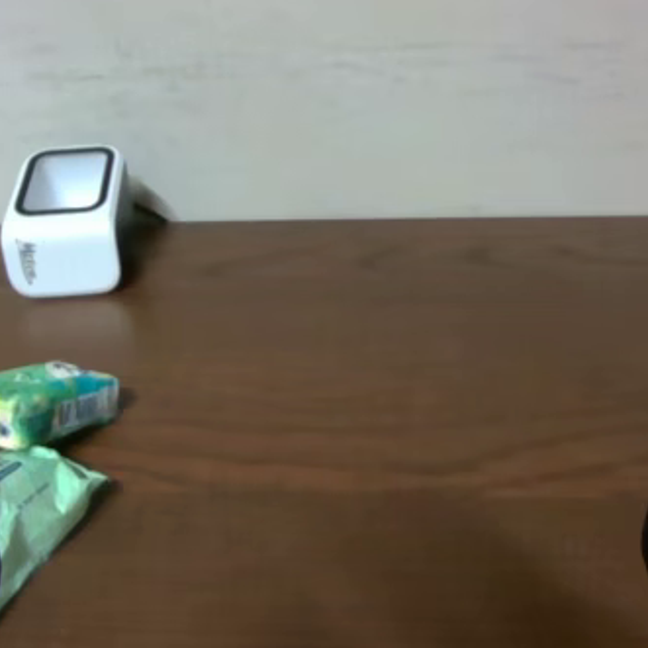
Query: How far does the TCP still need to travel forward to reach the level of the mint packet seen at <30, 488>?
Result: ~15.7cm
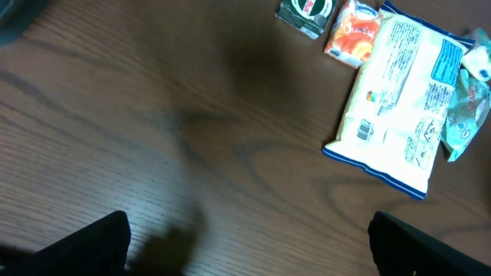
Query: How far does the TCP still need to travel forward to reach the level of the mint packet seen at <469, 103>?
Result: ~25.4cm
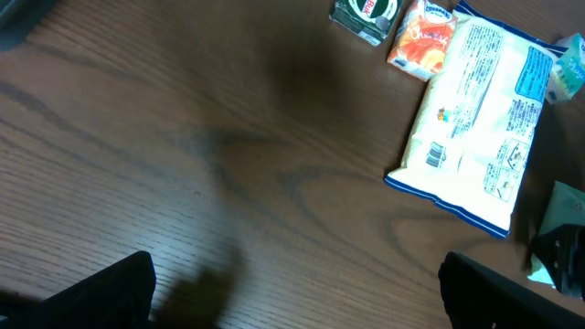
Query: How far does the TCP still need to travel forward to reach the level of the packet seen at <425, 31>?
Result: ~26.3cm
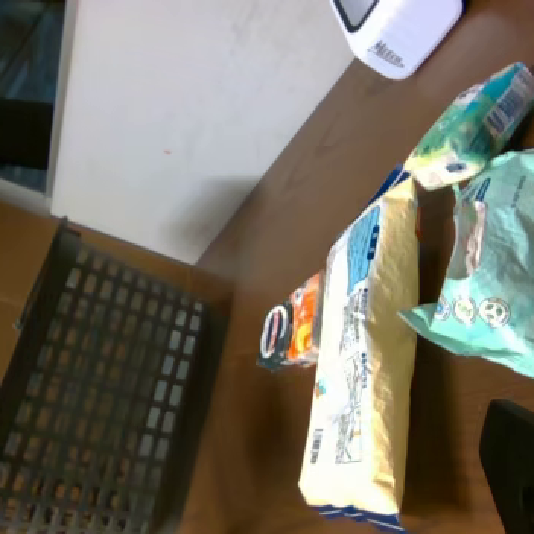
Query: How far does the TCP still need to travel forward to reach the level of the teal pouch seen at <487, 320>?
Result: ~13.3cm
